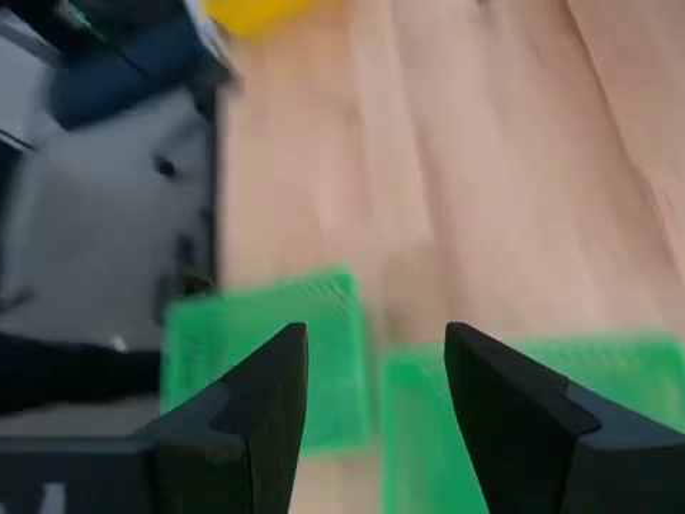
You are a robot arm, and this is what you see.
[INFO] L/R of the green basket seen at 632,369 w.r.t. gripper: right
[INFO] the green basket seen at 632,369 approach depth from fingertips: 4.9 in
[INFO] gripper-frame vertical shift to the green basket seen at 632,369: down by 3.6 in
